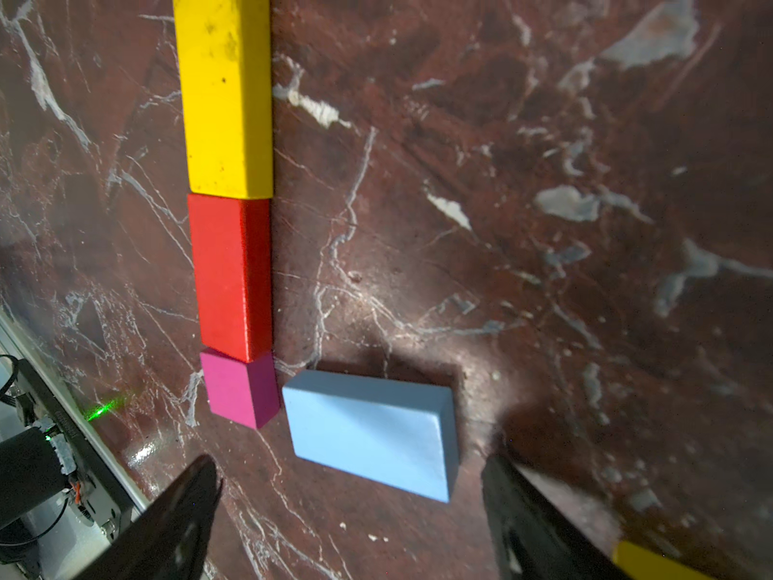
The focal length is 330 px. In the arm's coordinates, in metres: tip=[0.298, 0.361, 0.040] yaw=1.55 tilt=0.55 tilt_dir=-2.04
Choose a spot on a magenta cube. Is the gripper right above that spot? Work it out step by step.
Magenta cube: pixel (237, 387)
Spot straight below the gripper: (370, 440)
Offset right in the picture: about -0.062 m
Offset up in the picture: about 0.000 m
Picture right, in the arm's axes = (cos(yaw), sin(yaw)) = (cos(1.55), sin(1.55)) = (0.021, 1.000)
Picture up, in the arm's axes = (-sin(yaw), cos(yaw)) = (-1.000, 0.021)
Move = offset right * picture right + offset up * picture up = -0.062 * (0.021, 1.000) + 0.000 * (-1.000, 0.021) = (-0.001, -0.062) m
New position = tip + move = (0.298, 0.361) + (-0.001, -0.062) = (0.297, 0.299) m
Distance to move = sqrt((-0.001)^2 + (-0.062)^2) = 0.062 m
Lined up (within 0.02 m)? 0.062 >= 0.02, so no
